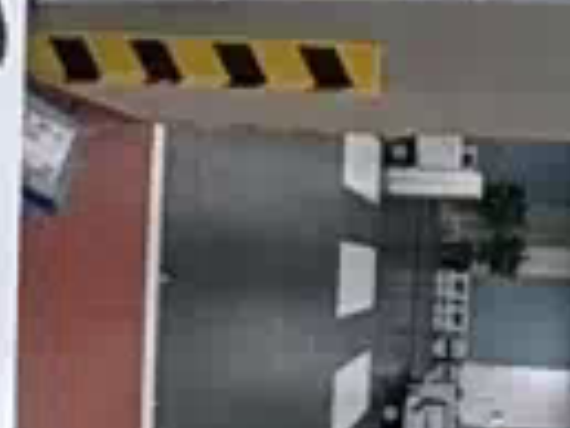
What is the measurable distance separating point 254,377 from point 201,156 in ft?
4.251

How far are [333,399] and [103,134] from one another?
4.257 metres

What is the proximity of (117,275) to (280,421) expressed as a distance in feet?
7.811

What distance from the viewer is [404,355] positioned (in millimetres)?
11160

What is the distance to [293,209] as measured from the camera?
5.235m

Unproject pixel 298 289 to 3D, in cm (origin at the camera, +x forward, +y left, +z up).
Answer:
(547.4, -8.6, -43.5)

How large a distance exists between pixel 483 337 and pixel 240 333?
10569 mm

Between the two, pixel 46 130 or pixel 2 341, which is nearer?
pixel 2 341

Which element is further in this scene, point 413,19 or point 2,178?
point 413,19

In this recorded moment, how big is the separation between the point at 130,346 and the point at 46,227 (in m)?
0.697

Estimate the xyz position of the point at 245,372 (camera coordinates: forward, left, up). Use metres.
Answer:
(4.392, 0.175, -0.735)

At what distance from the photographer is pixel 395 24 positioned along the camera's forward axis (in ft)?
6.717

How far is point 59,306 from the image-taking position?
2.574 metres

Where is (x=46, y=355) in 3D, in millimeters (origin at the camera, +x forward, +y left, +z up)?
(2512, 606, -368)

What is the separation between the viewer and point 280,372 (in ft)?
16.548

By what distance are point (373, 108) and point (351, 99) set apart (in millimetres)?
117

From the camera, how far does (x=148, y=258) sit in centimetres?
316.5

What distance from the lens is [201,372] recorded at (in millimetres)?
3763

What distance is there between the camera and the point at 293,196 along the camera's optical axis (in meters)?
5.223

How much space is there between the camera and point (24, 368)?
2.392 m
